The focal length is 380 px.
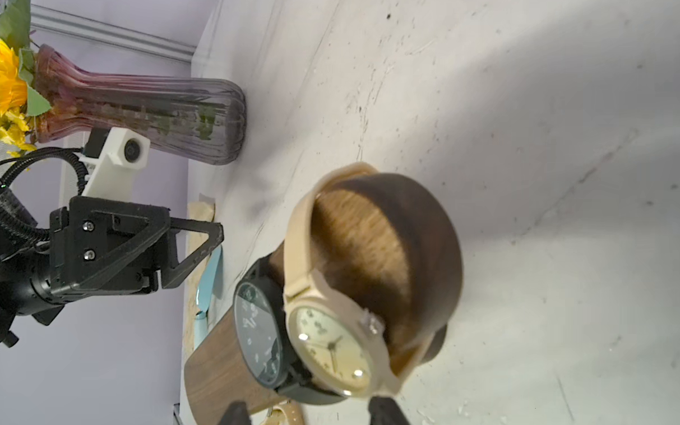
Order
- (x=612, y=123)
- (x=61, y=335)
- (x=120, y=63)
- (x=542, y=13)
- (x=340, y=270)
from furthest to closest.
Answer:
(x=120, y=63) > (x=61, y=335) > (x=542, y=13) > (x=612, y=123) > (x=340, y=270)

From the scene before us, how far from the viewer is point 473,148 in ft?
0.58

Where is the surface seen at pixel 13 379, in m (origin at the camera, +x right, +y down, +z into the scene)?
(-0.598, 0.285, 0.644)

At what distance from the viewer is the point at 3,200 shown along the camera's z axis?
0.971 feet

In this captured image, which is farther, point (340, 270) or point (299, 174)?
point (299, 174)

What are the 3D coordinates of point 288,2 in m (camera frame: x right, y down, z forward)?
(-0.052, -0.191, 0.363)

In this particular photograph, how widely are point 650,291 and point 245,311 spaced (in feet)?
0.44

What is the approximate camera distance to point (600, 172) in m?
0.14

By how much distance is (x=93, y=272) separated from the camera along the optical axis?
259 mm

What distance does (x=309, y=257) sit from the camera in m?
0.11

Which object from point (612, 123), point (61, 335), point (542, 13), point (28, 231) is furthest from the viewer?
point (61, 335)

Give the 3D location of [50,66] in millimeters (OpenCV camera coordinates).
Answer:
(-289, -135, 348)

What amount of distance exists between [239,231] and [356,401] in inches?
10.77

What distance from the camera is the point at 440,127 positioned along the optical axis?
0.634 feet

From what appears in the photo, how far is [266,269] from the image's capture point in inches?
5.46

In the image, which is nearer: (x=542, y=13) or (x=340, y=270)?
(x=340, y=270)

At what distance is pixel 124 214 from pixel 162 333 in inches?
23.67

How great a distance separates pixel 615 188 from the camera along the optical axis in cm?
13.1

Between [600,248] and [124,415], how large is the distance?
0.88 m

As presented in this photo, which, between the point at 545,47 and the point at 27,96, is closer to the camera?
the point at 545,47

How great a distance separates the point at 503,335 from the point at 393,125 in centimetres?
11.9

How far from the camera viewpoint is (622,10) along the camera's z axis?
0.13 meters

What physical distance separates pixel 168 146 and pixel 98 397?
1.855 feet
